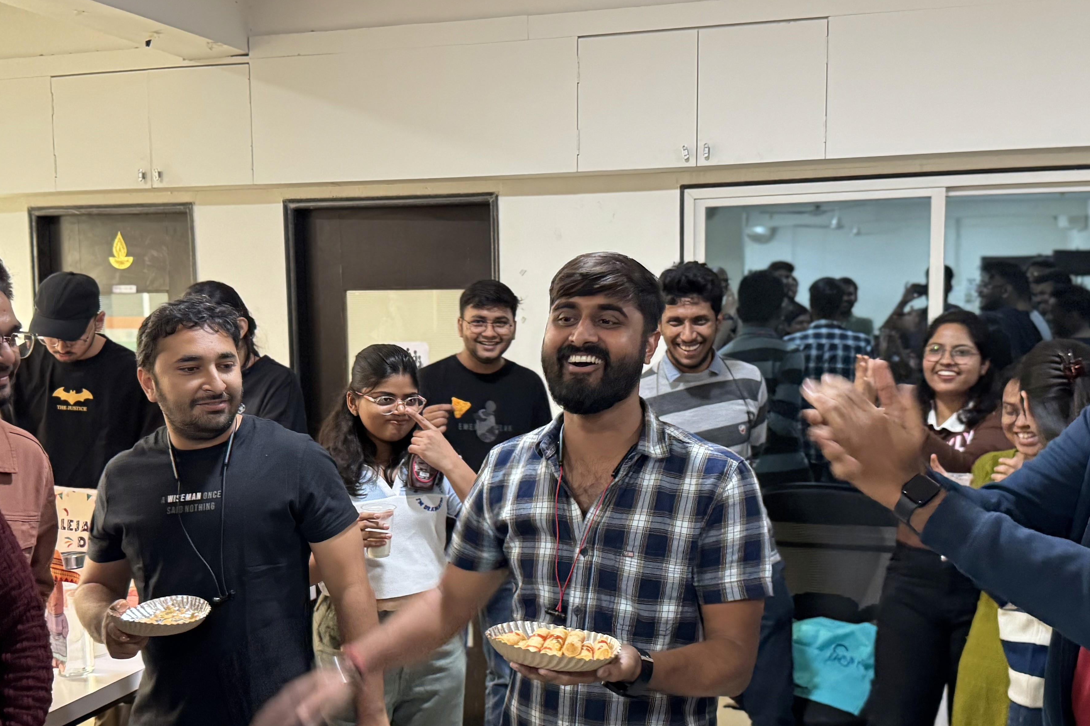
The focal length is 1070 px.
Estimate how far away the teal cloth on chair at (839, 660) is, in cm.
339.1
